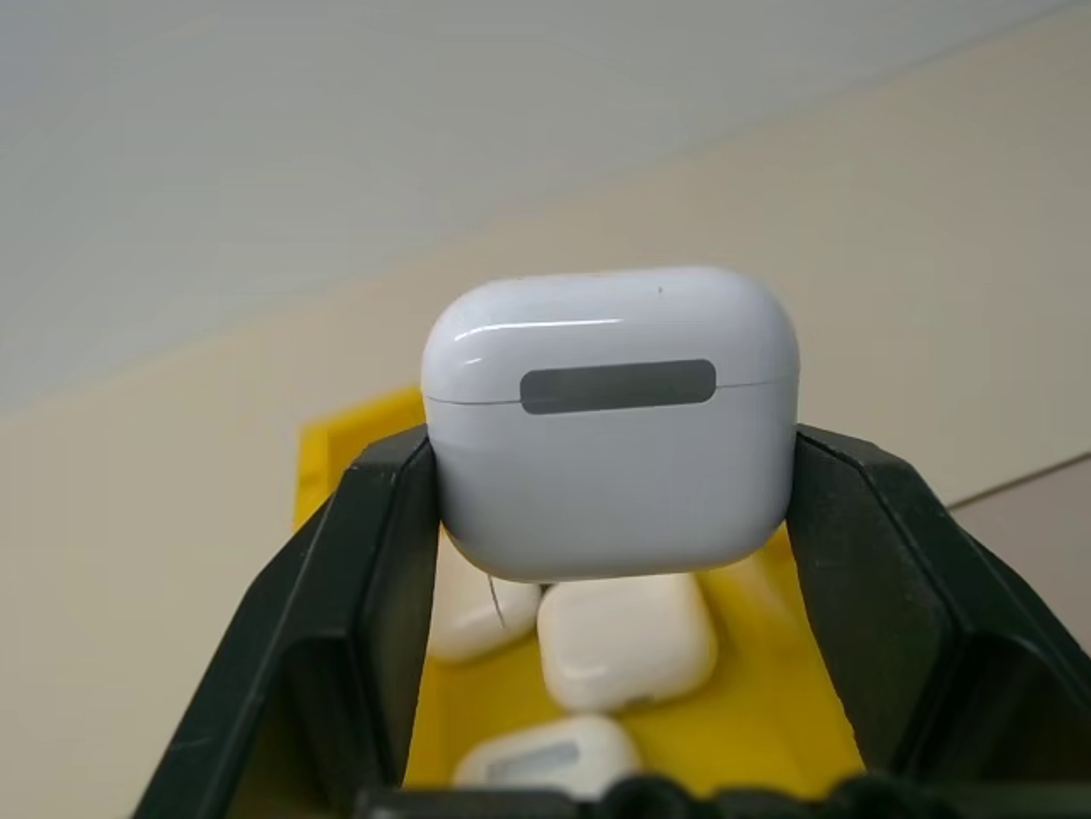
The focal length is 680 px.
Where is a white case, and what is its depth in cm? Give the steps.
Location: (609, 429)
Endpoints: (430, 437), (797, 412)
Size in pixels = sqrt((797 - 430)**2 + (437 - 412)**2) = 368 px
Real size ~ 4.8 cm
Depth = focal length * real size / size in pixels = 680 * 4.8 / 368 = 8.9 cm
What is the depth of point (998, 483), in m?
0.21
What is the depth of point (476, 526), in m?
0.09
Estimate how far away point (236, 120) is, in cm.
42.5
